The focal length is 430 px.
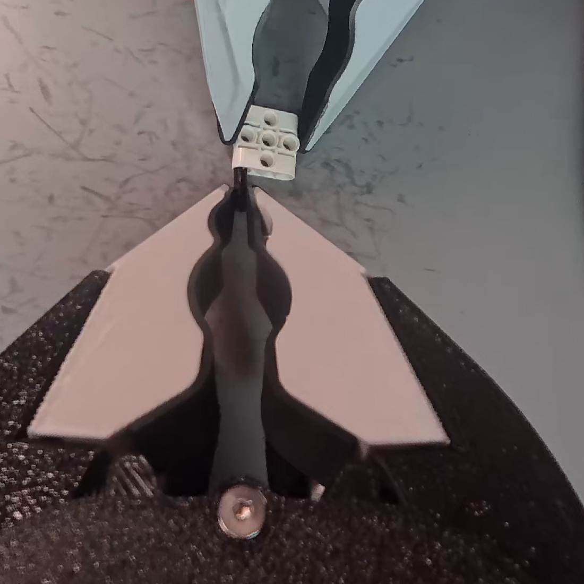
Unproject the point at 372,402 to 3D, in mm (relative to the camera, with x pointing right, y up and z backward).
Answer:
(12, -17, -74)

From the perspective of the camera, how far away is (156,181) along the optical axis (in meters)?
0.143

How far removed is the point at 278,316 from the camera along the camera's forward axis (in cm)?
10.8

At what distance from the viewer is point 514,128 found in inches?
7.53

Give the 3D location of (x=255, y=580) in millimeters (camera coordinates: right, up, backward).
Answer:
(-5, -30, -51)

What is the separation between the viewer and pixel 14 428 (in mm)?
63

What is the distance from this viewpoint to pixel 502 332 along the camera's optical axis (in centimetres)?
18.1

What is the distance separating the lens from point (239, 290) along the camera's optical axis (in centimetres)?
15.0

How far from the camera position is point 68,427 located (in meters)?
0.064

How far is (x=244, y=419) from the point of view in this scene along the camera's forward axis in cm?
14.8

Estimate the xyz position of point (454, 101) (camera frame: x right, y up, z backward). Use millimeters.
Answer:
(68, 83, -183)

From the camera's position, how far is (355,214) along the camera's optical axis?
0.166 m
